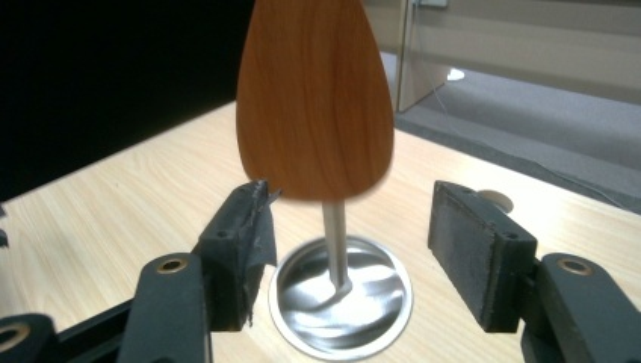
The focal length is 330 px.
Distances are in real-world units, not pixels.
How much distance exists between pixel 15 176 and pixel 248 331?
759 mm

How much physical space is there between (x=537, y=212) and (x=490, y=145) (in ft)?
5.27

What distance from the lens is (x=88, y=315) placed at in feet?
1.10

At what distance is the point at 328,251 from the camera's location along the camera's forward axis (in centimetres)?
30.6

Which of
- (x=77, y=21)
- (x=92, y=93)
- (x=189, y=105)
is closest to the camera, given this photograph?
(x=77, y=21)

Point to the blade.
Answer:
(315, 97)

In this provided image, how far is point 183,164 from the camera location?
0.53 m

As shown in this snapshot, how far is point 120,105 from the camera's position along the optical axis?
0.85 m

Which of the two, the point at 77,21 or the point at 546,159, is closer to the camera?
the point at 77,21

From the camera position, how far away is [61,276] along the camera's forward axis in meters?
0.38

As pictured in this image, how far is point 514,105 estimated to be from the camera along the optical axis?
2150 millimetres

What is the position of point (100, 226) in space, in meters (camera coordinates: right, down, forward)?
(-0.293, 0.060, 0.436)

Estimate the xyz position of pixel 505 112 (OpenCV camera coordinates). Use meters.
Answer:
(1.184, -0.437, 2.083)

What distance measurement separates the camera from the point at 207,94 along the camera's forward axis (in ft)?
3.51

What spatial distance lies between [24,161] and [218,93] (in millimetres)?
552

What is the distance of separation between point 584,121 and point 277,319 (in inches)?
92.79

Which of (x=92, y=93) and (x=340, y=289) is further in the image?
(x=92, y=93)

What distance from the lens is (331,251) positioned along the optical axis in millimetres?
303
